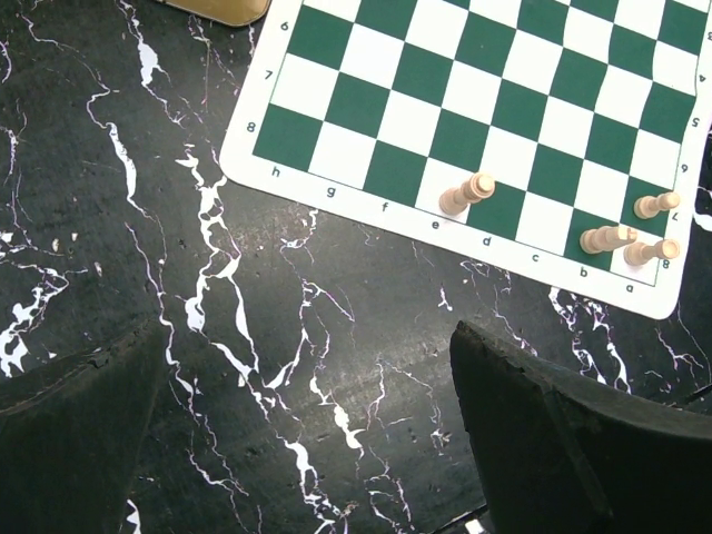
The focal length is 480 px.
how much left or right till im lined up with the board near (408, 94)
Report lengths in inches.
Just about 2.6 in to the right.
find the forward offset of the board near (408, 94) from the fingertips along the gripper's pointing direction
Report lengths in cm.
Estimated 21.8 cm.
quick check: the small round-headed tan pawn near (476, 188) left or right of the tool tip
Right, judging by the image.
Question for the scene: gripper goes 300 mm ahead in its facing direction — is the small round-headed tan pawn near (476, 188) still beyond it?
No
